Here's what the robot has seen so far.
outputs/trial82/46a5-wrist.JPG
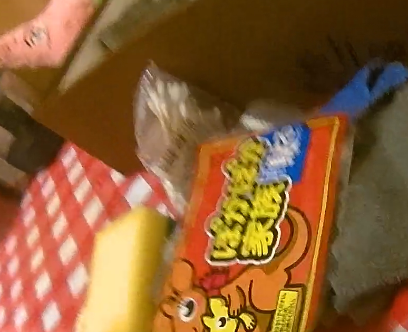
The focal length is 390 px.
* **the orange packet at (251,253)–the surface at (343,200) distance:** 2.0 inches
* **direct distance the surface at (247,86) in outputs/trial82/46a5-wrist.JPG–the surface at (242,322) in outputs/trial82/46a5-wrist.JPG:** 6.3 inches
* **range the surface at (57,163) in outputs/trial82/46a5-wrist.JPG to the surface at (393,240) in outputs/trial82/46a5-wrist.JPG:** 20.1 inches
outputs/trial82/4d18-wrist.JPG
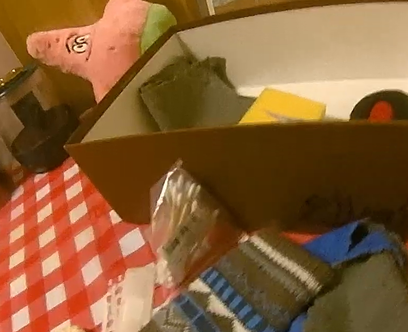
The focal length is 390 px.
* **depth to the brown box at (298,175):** 10.7 inches
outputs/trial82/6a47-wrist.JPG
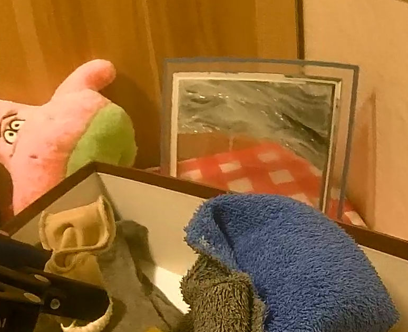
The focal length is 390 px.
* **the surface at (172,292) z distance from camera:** 14.0 inches
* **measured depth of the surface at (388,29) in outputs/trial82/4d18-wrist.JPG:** 15.4 inches
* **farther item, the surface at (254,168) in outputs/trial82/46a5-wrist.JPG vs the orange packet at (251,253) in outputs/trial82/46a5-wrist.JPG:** The surface at (254,168) in outputs/trial82/46a5-wrist.JPG
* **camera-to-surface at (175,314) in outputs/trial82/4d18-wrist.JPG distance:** 10.8 inches
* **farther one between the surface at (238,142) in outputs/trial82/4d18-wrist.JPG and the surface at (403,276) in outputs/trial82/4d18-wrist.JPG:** The surface at (238,142) in outputs/trial82/4d18-wrist.JPG
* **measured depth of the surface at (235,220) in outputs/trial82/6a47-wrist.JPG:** 6.5 inches
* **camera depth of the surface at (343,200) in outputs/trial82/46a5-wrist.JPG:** 6.7 inches
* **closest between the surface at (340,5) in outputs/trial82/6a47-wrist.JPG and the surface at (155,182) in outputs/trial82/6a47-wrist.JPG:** The surface at (155,182) in outputs/trial82/6a47-wrist.JPG
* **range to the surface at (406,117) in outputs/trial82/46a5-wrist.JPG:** 6.9 inches
